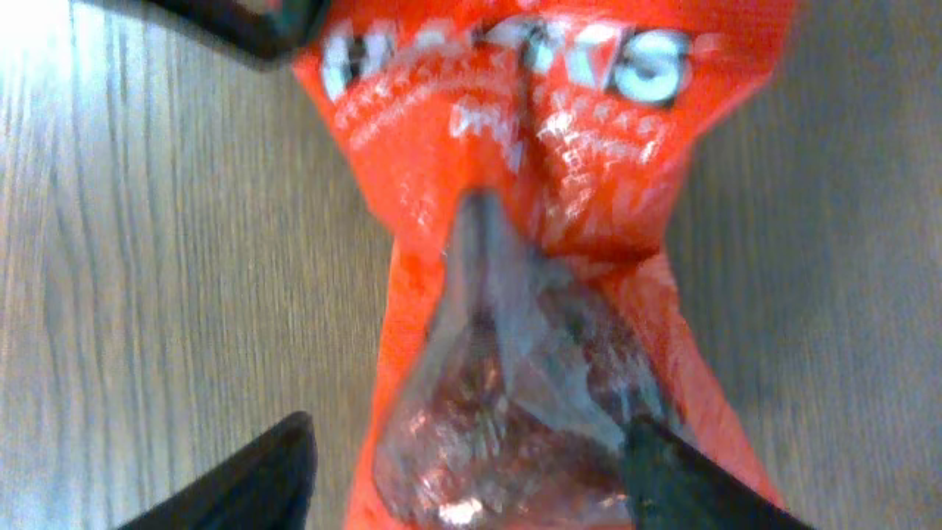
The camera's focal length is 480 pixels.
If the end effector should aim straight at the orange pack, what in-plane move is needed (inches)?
Shift it 0.4 in to the right and 2.3 in up.

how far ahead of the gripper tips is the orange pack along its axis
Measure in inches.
Estimated 1.4 in.

